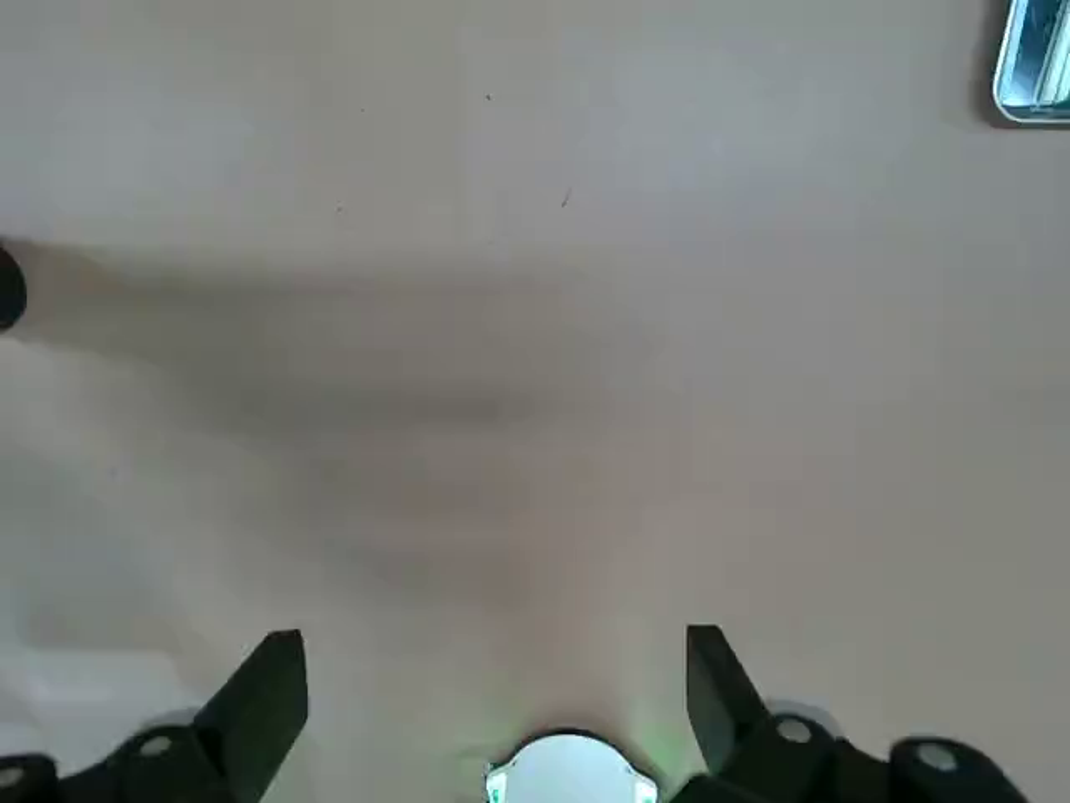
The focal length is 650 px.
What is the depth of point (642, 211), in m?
0.53
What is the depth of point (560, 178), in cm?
52.4
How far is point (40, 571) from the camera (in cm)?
68.6
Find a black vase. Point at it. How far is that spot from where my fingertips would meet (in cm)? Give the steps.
Where the fingertips would meet: pixel (501, 631), depth ≈ 15.6 cm
Black vase: pixel (12, 283), depth ≈ 57.5 cm
Forward = object depth − fingertip depth = 57.5 − 15.6 = 41.9 cm
Right of the fingertips ≈ -46.1 cm
Down from the fingertips ≈ -16.3 cm
Straight-line distance = √(forward² + right² + down²) = √(41.9² + (-46.1)² + (-16.3)²) = 64.4 cm
